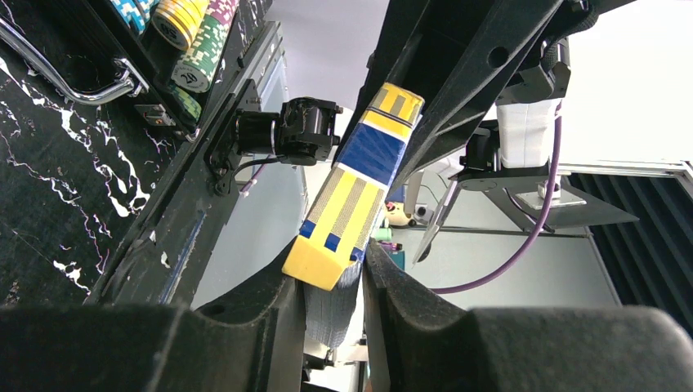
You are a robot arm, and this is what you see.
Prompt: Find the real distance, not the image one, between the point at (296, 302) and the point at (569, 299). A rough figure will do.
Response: 137 inches

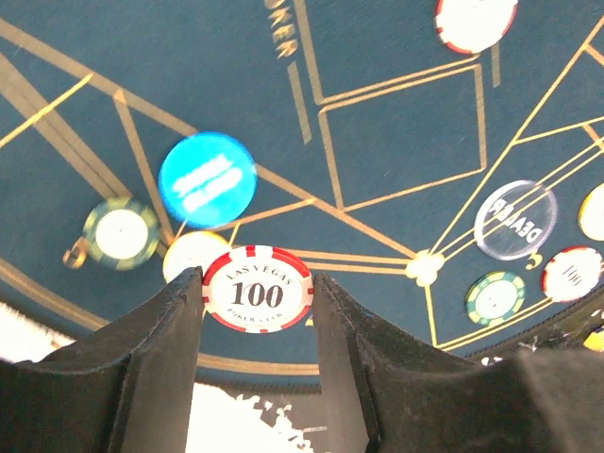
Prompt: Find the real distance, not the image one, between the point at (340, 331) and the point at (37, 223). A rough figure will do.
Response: 8 inches

